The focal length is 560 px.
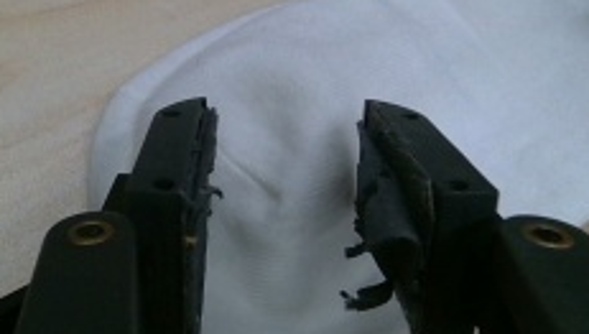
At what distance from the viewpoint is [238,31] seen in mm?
119

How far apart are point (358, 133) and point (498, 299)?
4.0 centimetres

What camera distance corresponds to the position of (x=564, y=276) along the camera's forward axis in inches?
2.57

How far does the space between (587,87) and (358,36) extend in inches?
2.57

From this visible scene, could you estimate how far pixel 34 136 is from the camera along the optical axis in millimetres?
109

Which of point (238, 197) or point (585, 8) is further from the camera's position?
point (585, 8)

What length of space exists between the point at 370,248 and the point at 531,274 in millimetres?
21

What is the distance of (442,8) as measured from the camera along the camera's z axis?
15.3 cm

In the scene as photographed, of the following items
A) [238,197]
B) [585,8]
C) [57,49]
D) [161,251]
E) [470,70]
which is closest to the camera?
[161,251]

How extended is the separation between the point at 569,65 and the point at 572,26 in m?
0.016

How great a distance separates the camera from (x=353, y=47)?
5.06 inches

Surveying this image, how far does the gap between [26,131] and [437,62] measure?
0.098 meters

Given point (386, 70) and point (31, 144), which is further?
point (386, 70)

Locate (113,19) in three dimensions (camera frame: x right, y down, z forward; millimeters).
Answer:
(-44, -36, 127)

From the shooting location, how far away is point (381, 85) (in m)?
0.127

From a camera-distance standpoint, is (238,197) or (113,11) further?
(113,11)

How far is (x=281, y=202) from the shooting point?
100mm

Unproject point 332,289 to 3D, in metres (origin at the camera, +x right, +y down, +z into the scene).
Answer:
(0.006, 0.021, 0.097)

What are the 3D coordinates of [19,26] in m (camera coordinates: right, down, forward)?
(-0.063, -0.032, 0.119)

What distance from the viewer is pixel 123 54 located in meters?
0.124

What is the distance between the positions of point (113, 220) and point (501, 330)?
5.0cm

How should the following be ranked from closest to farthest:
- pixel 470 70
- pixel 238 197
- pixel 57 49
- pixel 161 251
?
pixel 161 251 < pixel 238 197 < pixel 57 49 < pixel 470 70

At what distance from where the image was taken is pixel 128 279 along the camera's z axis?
61 mm
